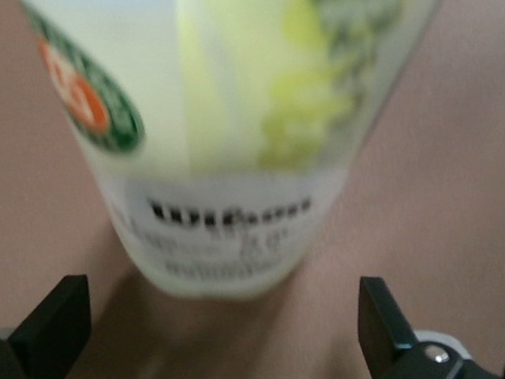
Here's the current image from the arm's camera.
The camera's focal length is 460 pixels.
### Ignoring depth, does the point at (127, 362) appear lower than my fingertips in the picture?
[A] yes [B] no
A

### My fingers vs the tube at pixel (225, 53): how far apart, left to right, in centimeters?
0.6 cm to the right

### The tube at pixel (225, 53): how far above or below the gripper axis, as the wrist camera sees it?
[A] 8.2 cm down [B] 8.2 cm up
B

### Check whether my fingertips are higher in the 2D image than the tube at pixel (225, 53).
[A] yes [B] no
B

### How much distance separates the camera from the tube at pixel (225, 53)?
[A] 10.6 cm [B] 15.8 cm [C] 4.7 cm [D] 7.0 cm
D

